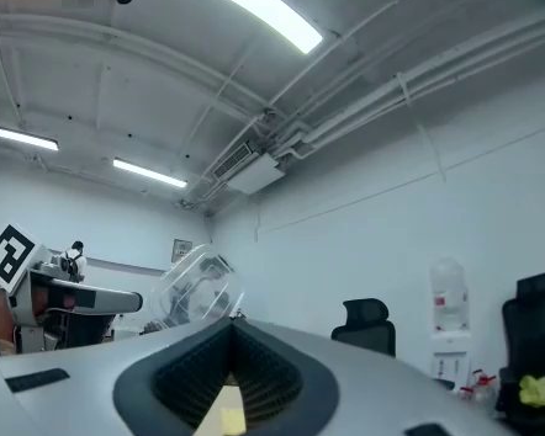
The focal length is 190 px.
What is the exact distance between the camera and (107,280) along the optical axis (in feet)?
8.372

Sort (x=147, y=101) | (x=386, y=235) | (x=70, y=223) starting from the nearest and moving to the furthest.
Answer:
(x=386, y=235) < (x=147, y=101) < (x=70, y=223)

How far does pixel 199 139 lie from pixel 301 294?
2676mm

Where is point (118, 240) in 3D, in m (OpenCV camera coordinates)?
(-3.003, 0.426, 2.878)

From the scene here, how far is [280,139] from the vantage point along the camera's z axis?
232.6cm

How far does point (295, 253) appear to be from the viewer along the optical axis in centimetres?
243.5

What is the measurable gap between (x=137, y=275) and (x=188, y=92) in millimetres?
3373

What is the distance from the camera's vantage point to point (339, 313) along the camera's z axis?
5.801 feet

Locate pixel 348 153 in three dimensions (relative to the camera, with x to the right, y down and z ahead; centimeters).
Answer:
(93.9, -78.5, 224.0)

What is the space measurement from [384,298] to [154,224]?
4072mm

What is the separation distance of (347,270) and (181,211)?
11.914 feet

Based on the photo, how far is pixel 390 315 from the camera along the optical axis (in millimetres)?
1430

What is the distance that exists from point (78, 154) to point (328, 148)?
4.256 m

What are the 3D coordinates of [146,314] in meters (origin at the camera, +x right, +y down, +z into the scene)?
(-2.455, 1.956, 2.877)

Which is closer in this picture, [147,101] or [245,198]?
[147,101]

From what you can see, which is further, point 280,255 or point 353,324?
point 280,255

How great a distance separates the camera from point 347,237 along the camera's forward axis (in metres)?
1.991

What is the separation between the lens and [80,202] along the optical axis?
2477 millimetres

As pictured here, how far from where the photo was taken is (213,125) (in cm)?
247.6

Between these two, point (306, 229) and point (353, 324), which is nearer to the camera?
point (353, 324)

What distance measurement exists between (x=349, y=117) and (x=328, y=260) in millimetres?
1499

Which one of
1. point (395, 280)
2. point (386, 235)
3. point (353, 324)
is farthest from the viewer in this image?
point (386, 235)

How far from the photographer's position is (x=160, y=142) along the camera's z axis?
258.6 cm
